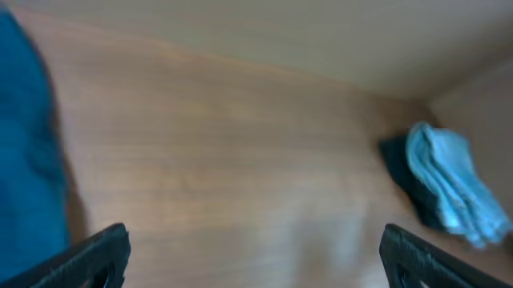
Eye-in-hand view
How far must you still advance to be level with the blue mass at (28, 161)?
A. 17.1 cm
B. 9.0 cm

A. 17.1 cm

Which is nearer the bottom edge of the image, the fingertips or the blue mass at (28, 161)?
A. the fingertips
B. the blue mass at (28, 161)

A. the fingertips

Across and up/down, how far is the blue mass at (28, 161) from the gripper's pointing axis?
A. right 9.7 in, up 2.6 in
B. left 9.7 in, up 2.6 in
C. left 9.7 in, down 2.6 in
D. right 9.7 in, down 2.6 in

C. left 9.7 in, down 2.6 in

